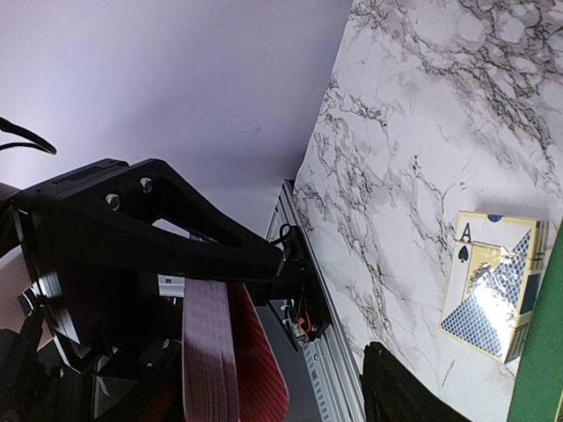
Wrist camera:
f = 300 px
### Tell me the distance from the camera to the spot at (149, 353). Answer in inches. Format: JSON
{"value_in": 5.2}

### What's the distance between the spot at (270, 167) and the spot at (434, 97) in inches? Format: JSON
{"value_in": 15.5}

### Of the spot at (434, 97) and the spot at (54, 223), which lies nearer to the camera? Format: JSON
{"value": "spot at (54, 223)"}

